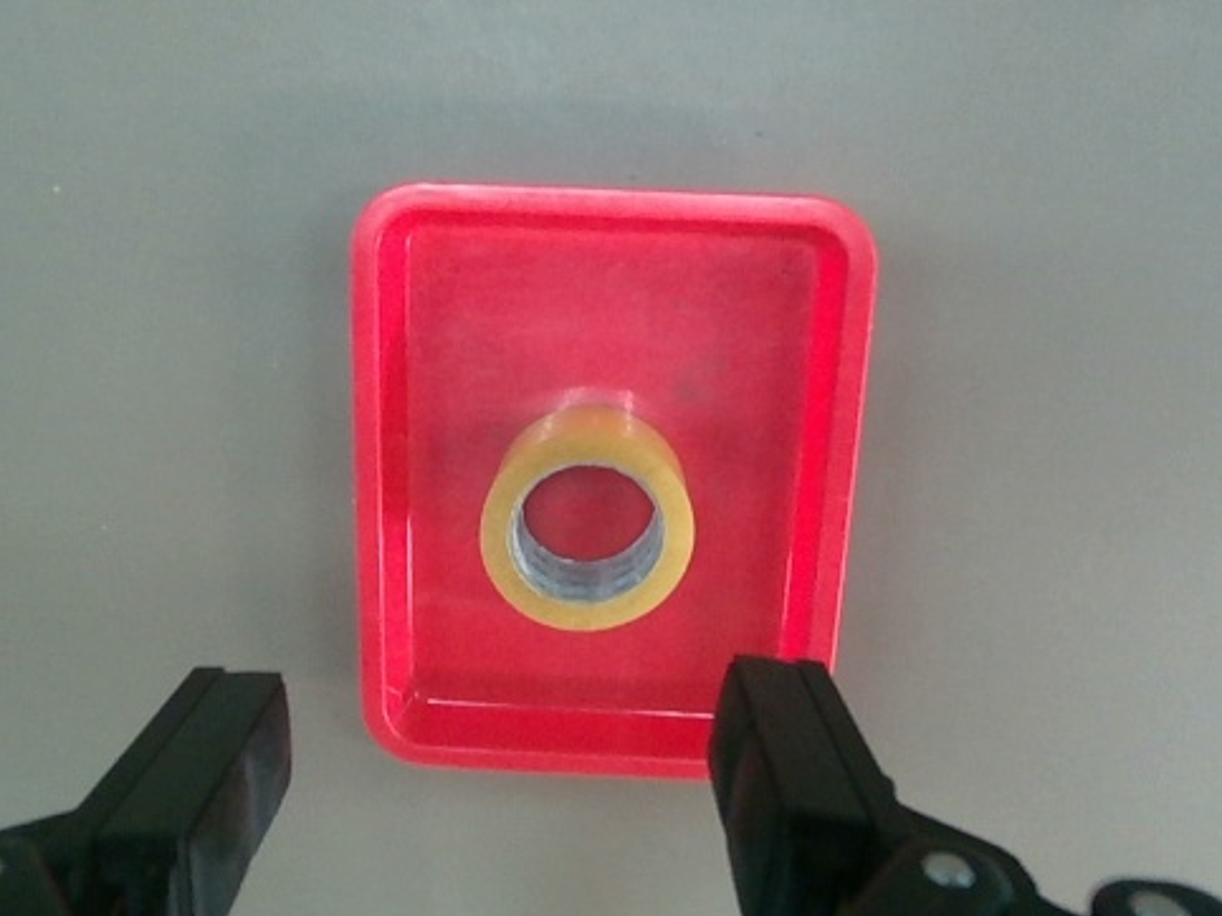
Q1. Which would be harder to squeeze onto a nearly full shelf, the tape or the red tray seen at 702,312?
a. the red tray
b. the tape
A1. a

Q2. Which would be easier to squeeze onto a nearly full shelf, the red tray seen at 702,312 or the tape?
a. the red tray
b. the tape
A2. b

